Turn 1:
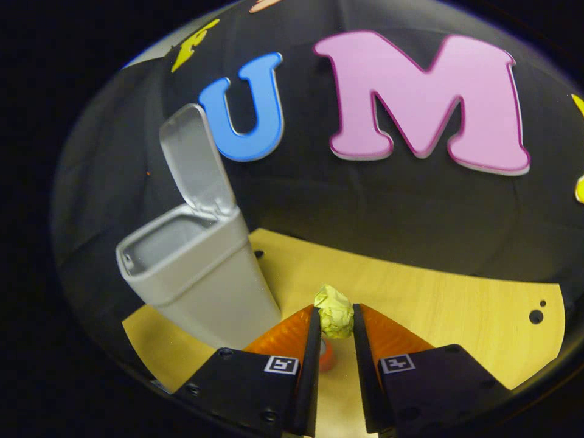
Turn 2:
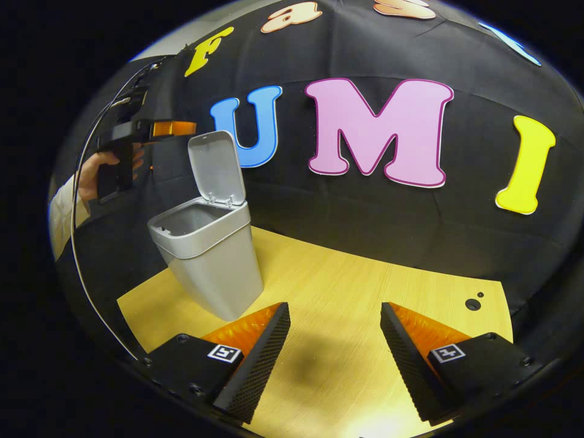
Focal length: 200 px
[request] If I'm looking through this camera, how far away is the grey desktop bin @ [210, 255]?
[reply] roughly 15.4 in
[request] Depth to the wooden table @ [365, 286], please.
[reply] roughly 21.2 in
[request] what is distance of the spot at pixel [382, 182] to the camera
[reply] roughly 18.5 in
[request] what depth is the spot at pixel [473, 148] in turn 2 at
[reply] roughly 10.9 in
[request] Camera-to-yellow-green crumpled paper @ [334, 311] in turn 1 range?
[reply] roughly 4.5 in
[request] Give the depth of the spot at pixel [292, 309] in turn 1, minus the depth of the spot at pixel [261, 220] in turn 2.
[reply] -16.2 in
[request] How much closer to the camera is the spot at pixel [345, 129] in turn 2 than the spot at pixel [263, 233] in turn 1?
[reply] 13.6 in
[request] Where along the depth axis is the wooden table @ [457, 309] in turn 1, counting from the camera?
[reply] roughly 10.9 in
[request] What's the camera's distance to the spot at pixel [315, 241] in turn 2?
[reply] roughly 29.4 in
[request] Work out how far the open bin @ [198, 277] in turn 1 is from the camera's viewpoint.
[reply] roughly 8.4 in
